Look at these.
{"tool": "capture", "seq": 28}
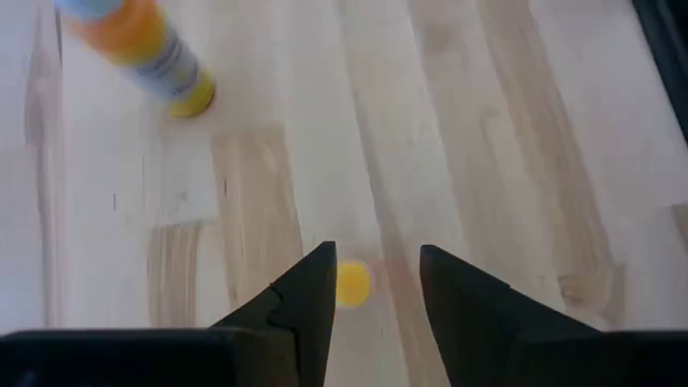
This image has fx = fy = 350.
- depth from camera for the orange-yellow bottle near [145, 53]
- 5.9in
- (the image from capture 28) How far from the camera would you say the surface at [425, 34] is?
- 8.6in
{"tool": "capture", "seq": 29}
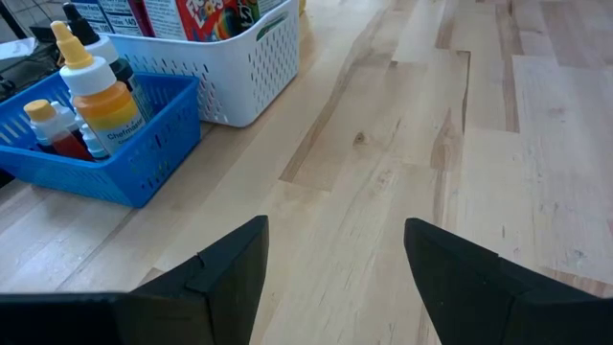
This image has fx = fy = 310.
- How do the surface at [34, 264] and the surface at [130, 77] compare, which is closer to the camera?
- The surface at [34, 264]
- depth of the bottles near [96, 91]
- 7.8in
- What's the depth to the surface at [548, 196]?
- 8.3in
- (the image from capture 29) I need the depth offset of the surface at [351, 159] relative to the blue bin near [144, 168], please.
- 1.3in
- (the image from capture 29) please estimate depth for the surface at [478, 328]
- 2.7in
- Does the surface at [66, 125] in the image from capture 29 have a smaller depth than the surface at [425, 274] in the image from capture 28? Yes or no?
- No
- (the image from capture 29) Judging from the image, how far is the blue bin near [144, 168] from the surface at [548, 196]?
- 11.1in
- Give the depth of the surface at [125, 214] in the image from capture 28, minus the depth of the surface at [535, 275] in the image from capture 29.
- 5.2in
